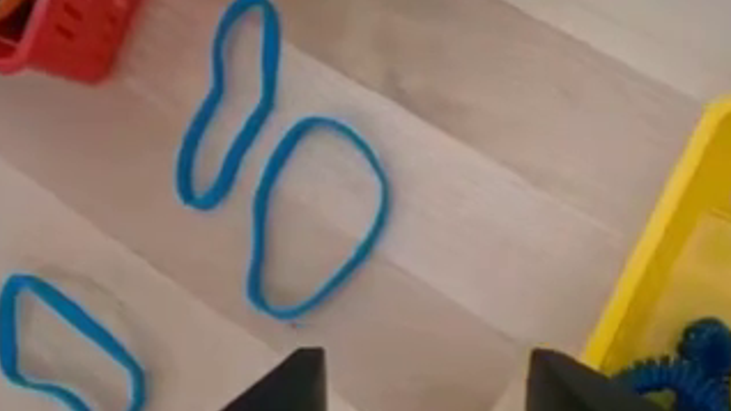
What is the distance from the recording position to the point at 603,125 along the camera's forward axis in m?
0.241

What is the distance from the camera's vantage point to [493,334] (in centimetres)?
23.7

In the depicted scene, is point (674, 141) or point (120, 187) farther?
point (120, 187)

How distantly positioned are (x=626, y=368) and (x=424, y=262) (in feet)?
0.235

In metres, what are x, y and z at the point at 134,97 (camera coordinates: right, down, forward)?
(-0.087, -0.040, 0.282)

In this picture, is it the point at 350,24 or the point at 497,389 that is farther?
the point at 350,24

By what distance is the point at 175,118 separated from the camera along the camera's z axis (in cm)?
27.7

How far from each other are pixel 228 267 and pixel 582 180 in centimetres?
12.3

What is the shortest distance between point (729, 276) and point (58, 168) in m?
0.237

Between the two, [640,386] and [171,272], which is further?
[171,272]

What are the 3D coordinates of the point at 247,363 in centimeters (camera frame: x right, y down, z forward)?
(-4.1, 5.5, 25.5)

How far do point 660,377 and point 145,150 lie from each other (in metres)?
0.191

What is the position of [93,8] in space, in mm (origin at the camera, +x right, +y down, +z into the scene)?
(-93, -67, 260)

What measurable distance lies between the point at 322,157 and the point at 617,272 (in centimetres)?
10.5

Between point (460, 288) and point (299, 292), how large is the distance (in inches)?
2.16

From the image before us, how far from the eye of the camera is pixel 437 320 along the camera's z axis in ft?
0.794

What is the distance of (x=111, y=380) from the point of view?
0.870 feet

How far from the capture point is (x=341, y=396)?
9.66 inches

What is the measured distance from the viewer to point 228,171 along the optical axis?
0.266 m

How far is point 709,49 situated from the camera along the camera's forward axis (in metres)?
0.238

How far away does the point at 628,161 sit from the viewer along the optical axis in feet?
0.778

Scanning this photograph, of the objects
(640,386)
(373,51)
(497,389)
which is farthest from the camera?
(373,51)

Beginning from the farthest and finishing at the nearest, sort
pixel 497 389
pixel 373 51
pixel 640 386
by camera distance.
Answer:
1. pixel 373 51
2. pixel 497 389
3. pixel 640 386
